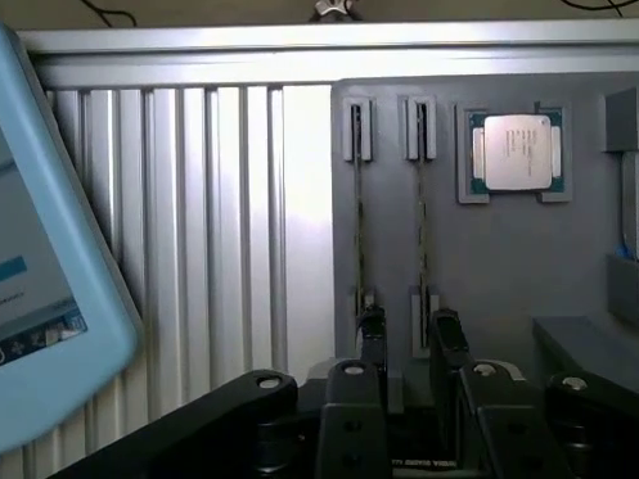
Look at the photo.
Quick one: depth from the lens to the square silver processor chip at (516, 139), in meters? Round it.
0.28 m
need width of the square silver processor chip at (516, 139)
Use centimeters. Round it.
4 cm
